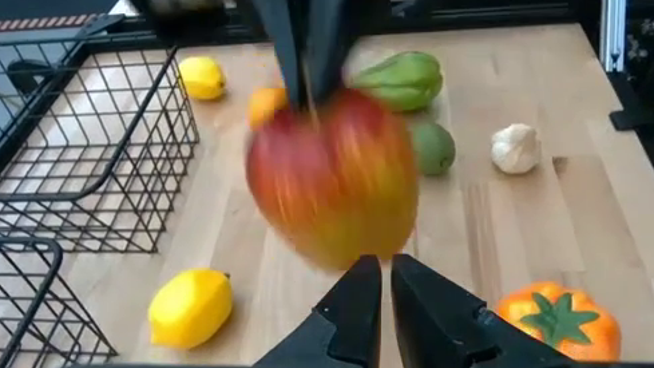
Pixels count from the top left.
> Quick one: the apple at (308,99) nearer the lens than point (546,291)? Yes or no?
yes
